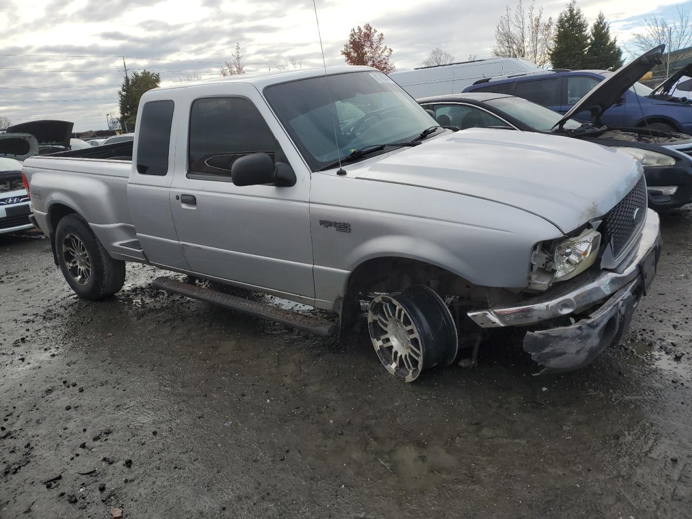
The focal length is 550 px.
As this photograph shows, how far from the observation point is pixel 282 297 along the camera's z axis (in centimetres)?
390

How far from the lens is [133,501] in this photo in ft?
9.00

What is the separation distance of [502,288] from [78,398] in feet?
9.79

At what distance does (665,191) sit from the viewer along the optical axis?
19.4ft

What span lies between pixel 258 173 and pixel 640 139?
5255 millimetres

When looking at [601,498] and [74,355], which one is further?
[74,355]

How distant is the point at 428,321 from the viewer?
3.19 meters

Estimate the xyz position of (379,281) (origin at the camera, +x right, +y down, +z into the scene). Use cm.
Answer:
(22, 15, 362)

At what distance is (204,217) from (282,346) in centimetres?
117

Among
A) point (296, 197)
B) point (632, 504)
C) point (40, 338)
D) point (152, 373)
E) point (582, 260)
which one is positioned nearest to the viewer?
point (632, 504)

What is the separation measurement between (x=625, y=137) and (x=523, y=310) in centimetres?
475

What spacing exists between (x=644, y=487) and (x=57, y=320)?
514cm

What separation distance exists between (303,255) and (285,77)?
52.5 inches

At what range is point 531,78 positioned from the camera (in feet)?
34.0

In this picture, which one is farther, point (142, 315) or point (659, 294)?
point (142, 315)

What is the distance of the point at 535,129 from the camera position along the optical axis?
642 cm

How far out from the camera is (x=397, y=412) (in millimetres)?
3219

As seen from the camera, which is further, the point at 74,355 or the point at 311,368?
the point at 74,355

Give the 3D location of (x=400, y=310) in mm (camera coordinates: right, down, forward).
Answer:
(330, 309, 3330)

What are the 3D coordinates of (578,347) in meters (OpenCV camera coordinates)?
(1.16, 0.44, 2.74)

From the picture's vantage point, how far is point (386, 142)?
12.4 feet

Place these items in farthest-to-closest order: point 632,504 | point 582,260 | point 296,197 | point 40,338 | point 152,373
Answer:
point 40,338, point 152,373, point 296,197, point 582,260, point 632,504

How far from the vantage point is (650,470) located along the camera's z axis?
2.54 m
